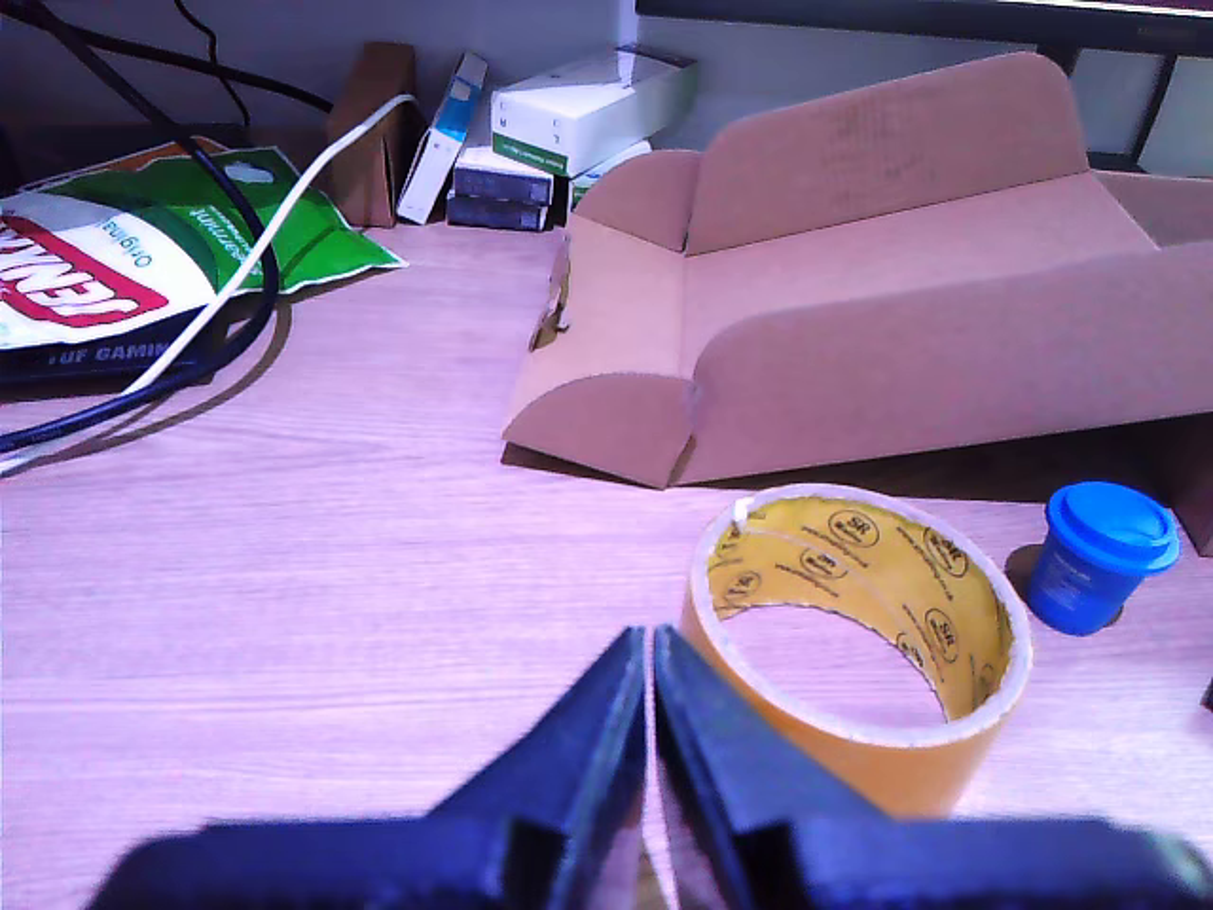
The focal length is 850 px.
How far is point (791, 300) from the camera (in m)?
0.403
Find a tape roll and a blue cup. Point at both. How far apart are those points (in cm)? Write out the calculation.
Tape roll: pixel (848, 550), depth ≈ 25.1 cm
Blue cup: pixel (1113, 539), depth ≈ 24.8 cm
Difference in the image plane ≈ 7.5 cm
Depth difference = 25.1 − 24.8 = 0.3 cm
Total distance = √(difference in the image plane² + depth difference²) = √(7.5² + 0.3²) = 7.5 cm
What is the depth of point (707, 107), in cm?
57.5
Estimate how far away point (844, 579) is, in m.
0.259
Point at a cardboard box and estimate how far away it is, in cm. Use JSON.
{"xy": [891, 270], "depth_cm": 40.0}
